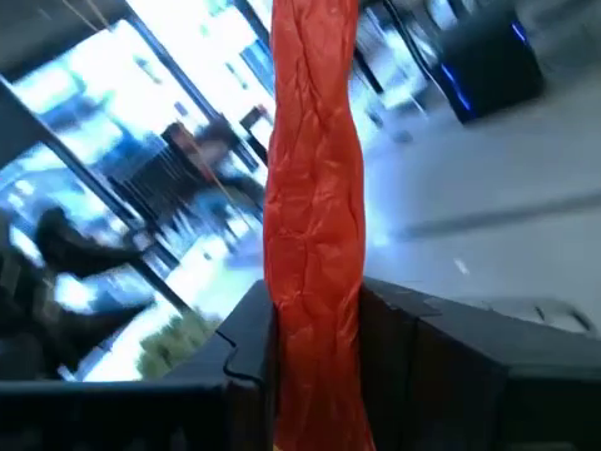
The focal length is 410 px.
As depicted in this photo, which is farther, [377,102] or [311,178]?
[377,102]

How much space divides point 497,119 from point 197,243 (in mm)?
2476

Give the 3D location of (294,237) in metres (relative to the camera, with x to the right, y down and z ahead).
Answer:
(-0.001, 0.003, 0.087)

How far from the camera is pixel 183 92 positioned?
11.197ft

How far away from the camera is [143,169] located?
3.32 metres

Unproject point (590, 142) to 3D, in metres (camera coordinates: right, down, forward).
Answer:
(1.287, -0.371, 1.889)

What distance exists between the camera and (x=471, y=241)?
1.85 meters

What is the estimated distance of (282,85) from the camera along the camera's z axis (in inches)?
3.57

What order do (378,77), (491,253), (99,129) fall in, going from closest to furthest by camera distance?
(491,253), (99,129), (378,77)

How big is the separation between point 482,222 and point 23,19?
348.2cm

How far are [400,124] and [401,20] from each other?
77.6 centimetres

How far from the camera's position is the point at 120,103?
10.614 ft

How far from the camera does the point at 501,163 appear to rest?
216.1 cm

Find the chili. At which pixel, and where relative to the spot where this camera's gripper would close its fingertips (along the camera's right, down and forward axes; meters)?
[313,150], offset (0.000, -0.035, -0.020)

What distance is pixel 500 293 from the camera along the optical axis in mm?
1546

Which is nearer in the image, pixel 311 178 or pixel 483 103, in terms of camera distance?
pixel 311 178

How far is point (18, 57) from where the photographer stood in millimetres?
2938

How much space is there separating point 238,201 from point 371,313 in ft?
11.84
